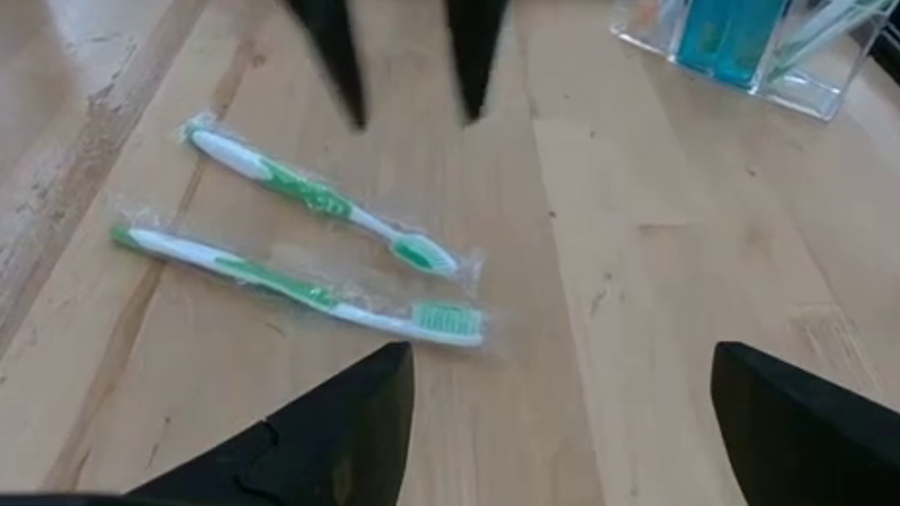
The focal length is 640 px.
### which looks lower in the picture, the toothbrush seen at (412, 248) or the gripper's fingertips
In the picture, the gripper's fingertips appear lower than the toothbrush seen at (412, 248).

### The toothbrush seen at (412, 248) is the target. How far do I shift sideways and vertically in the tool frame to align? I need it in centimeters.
You'd move 5.3 cm left and 4.5 cm down.

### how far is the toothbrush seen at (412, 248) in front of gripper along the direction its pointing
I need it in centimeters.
18.4 cm in the pointing direction.

